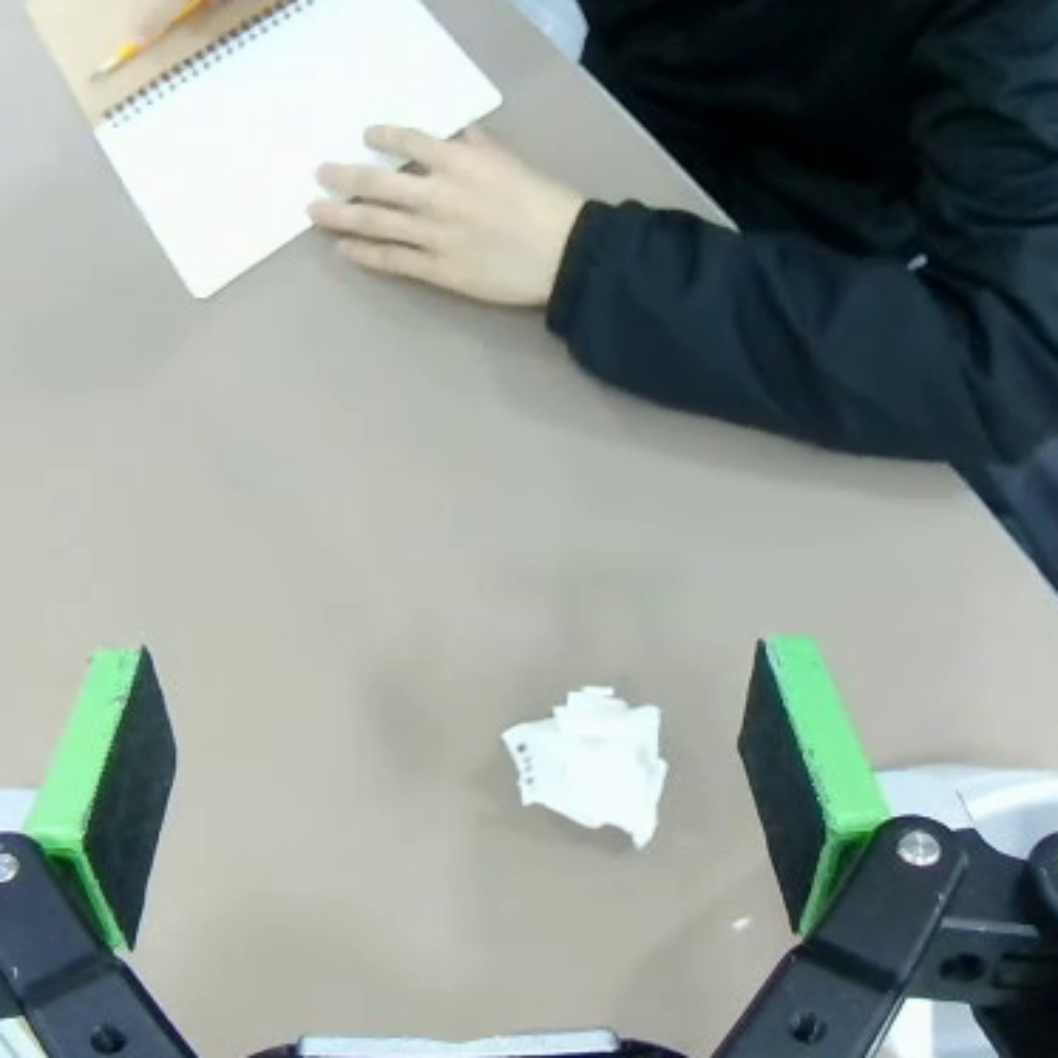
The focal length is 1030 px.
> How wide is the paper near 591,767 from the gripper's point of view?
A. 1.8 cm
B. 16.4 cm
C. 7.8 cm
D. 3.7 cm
C. 7.8 cm
